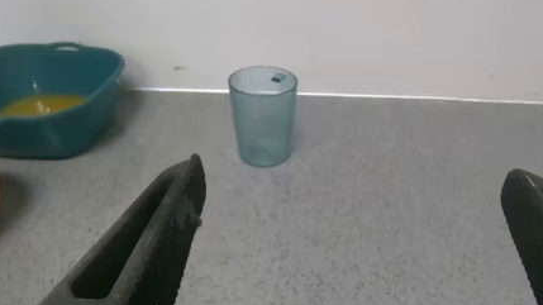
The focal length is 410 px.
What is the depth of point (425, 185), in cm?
53.9
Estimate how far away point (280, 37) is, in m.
0.650
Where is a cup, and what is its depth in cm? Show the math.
Position in the image: (263, 114)
Edges: (262, 66), (262, 166)
Apparent size = 166 - 66 = 100 px
True size: about 13.0 cm
Distance from the camera = focal length * true size / apparent size = 410 * 13.0 / 100 = 53.3 cm
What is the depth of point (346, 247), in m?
0.445
